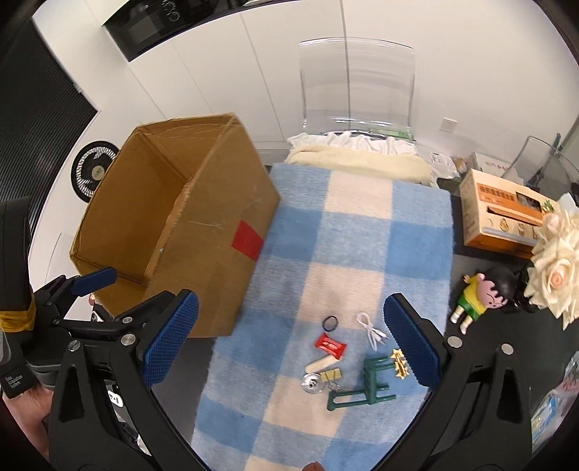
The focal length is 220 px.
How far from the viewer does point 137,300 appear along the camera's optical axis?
0.973ft

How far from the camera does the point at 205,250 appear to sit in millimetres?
253

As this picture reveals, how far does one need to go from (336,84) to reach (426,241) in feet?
2.98

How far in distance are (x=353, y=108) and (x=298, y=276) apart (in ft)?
3.27

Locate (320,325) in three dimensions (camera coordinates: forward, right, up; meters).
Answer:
(0.339, 0.049, -0.158)

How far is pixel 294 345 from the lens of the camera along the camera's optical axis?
334 mm

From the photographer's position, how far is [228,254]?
11.93 inches

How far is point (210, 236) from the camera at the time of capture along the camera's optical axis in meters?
0.26

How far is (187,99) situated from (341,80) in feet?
3.09

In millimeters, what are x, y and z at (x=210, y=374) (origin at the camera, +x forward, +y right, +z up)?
(334, -151, -272)

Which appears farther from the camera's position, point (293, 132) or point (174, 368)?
point (293, 132)

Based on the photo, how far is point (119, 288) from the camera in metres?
0.30

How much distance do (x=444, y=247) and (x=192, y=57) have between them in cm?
133.0

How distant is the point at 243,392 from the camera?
0.31 metres

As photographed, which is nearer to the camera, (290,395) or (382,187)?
(290,395)

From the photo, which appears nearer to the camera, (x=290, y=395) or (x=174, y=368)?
(x=290, y=395)

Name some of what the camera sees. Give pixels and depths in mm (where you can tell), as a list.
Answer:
- orange carton (507, 214)
- gold star (399, 363): 282 mm
- clear chair (356, 83)
- white cable (370, 329)
- green toy chair (366, 380)
- blue-and-cream checked cloth (344, 236): 390 mm

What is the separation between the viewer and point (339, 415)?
26.7 cm
